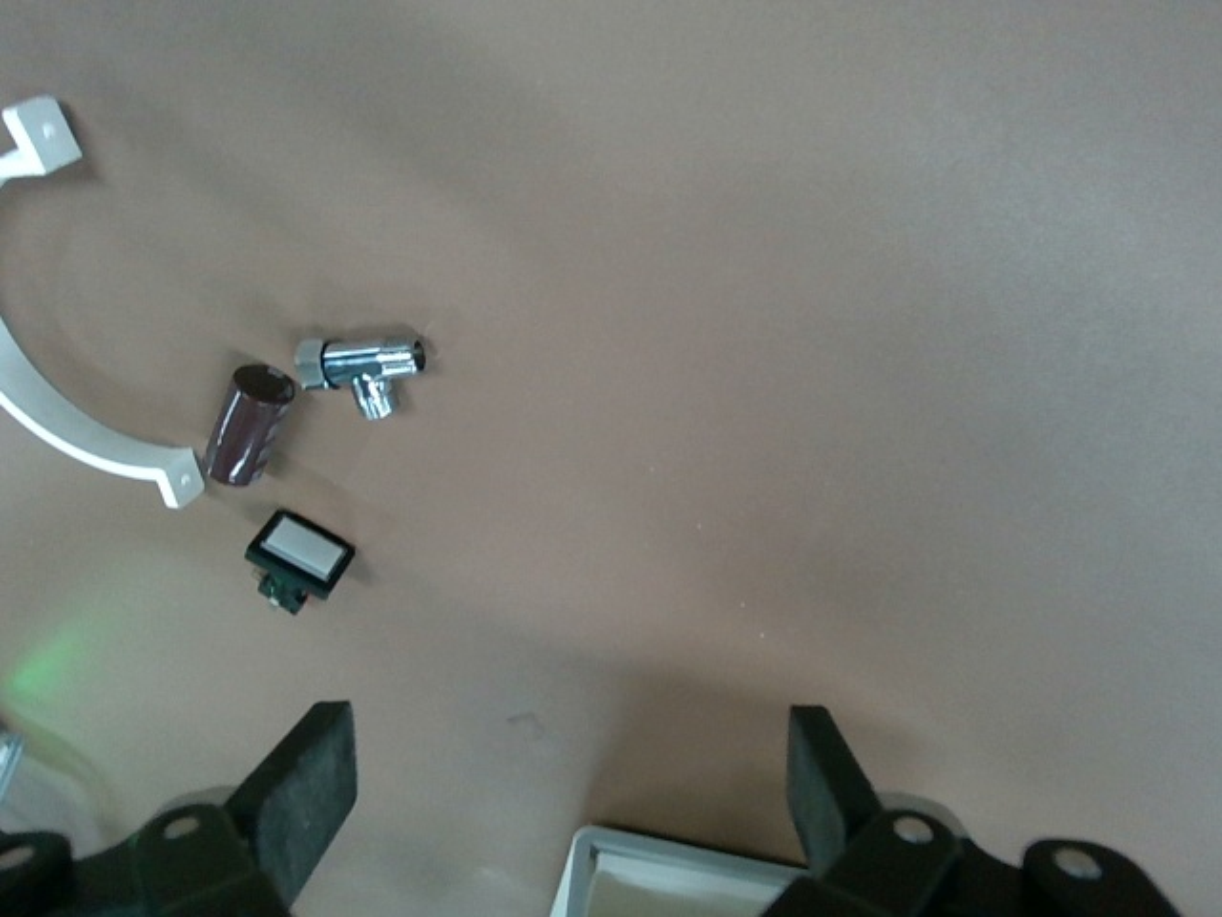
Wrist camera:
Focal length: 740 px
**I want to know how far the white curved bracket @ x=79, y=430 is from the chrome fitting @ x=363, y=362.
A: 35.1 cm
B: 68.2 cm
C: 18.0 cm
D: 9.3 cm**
C

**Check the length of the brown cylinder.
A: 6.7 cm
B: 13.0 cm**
A

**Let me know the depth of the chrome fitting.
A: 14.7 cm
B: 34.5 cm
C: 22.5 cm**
B

